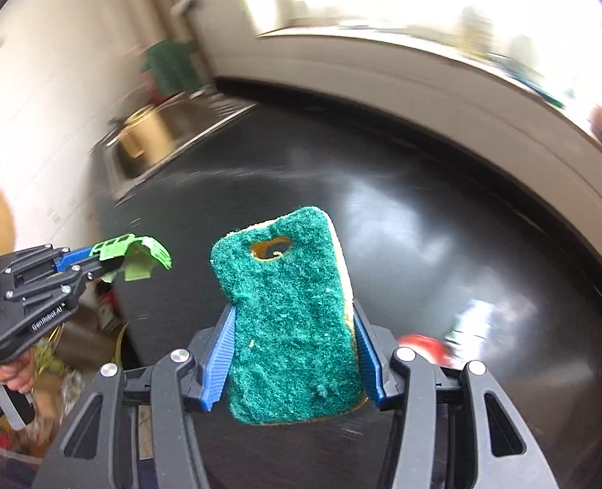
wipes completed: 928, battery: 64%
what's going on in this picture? a gripper is holding up a green scrubbing sponge over a shiny black kitchen counter, with a sink off to the left and a window at the top.
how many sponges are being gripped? just one
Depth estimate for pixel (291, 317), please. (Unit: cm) 10.0
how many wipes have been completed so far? 928 wipes have been completed.
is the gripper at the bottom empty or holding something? it's holding something between its two jaws.
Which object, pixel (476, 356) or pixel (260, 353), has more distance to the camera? pixel (476, 356)
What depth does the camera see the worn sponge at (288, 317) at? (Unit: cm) 10.0
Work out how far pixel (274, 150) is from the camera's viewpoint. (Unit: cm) 41.2
